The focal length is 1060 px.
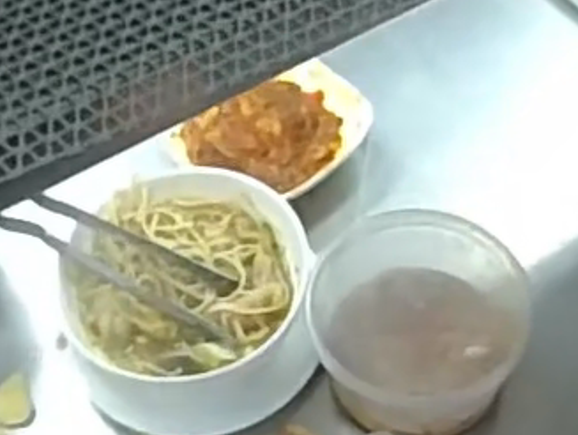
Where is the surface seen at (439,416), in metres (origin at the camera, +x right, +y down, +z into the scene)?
(0.102, 0.135, 0.714)

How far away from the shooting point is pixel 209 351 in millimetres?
738

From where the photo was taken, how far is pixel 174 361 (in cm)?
73.8

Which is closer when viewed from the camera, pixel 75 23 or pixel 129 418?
pixel 75 23

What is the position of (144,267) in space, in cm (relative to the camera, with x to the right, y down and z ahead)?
(-10.4, 3.6, 77.6)

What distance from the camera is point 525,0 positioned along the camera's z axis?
95.1cm

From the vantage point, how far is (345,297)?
2.575ft

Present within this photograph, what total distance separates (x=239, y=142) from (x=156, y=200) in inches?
4.32

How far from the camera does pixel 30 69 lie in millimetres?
351

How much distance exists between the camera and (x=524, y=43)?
0.955 meters

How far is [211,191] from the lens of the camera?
804mm

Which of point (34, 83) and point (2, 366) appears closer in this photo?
point (34, 83)

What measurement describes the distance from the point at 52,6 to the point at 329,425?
45.2 cm

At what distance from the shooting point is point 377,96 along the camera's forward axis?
3.146 feet

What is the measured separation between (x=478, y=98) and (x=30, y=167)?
2.240 ft

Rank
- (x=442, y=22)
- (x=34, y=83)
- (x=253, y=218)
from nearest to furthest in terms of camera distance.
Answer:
1. (x=34, y=83)
2. (x=253, y=218)
3. (x=442, y=22)

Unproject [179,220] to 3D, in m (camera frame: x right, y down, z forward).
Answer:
(-0.082, 0.002, 0.803)

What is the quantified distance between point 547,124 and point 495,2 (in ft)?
0.398

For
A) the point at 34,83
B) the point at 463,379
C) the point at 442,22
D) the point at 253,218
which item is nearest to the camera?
the point at 34,83

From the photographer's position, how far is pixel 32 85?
34.7 centimetres

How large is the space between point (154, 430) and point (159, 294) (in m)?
0.095

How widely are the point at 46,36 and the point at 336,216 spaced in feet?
1.617

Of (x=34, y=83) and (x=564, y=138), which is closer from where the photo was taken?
(x=34, y=83)
